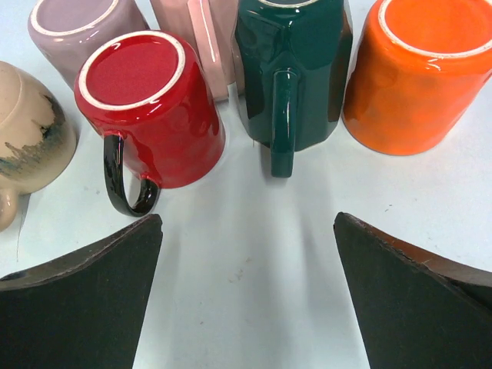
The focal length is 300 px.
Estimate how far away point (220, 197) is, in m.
0.236
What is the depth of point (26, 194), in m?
0.252
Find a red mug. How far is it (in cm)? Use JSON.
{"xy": [142, 92], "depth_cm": 17.8}
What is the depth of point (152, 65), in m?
0.188
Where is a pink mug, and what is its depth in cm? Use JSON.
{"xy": [204, 22], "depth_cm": 21.5}
